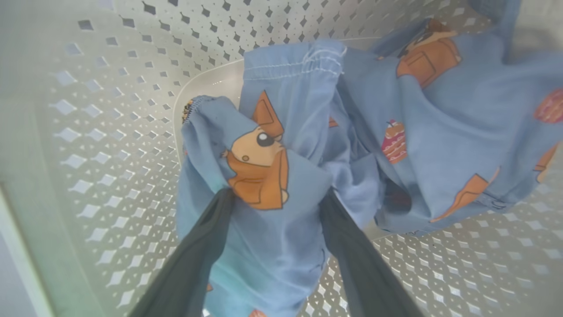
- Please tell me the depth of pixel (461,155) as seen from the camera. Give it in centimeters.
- 10.0 cm
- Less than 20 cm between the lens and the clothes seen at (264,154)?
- Yes
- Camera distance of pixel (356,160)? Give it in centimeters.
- 11.3 cm
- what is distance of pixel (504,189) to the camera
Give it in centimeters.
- 12.8 cm
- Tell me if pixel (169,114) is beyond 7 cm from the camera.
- Yes
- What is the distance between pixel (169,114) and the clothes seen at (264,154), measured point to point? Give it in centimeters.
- 9.5 cm
